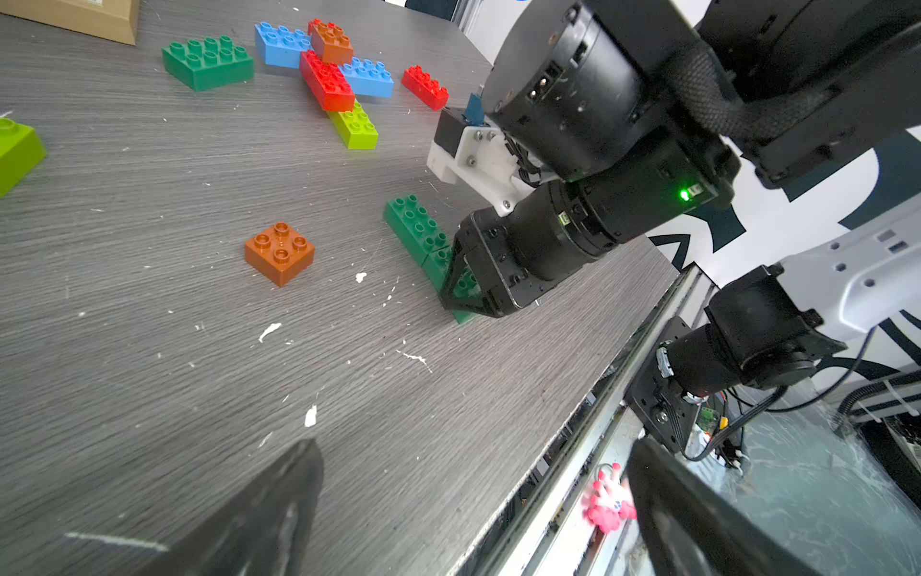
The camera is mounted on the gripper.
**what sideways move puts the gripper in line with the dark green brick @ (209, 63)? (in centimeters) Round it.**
24 cm to the left or so.

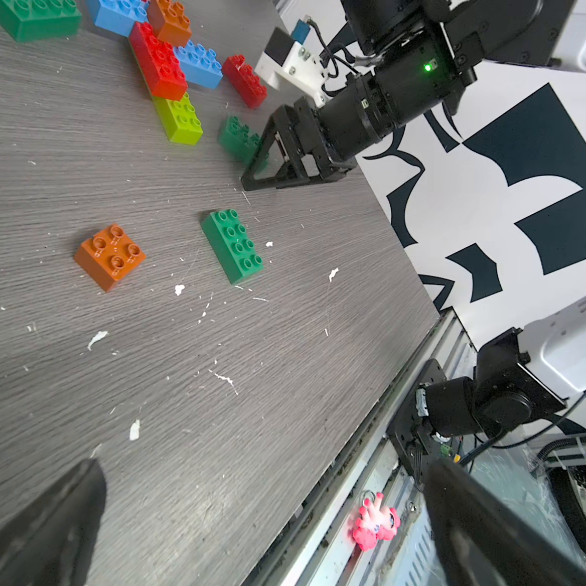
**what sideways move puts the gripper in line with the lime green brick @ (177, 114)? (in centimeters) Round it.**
8 cm to the left or so.

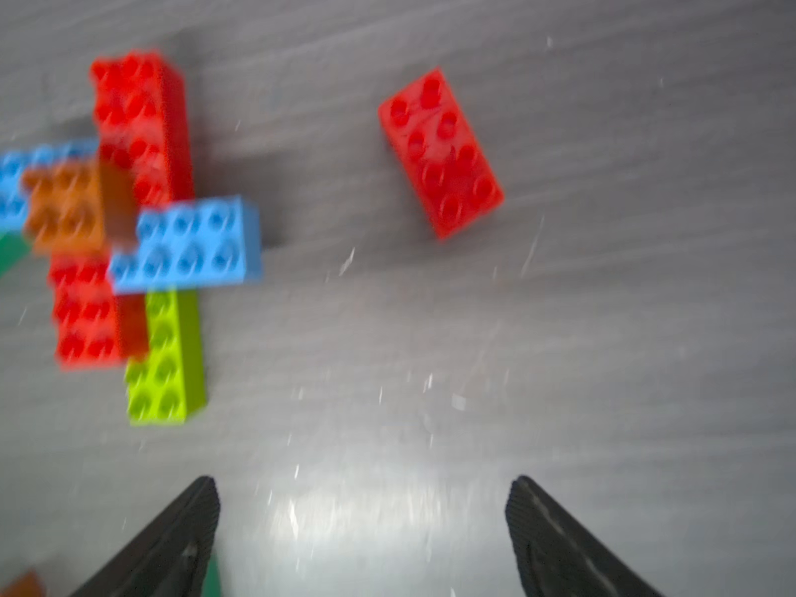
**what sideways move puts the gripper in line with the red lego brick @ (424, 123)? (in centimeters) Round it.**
2 cm to the right or so.

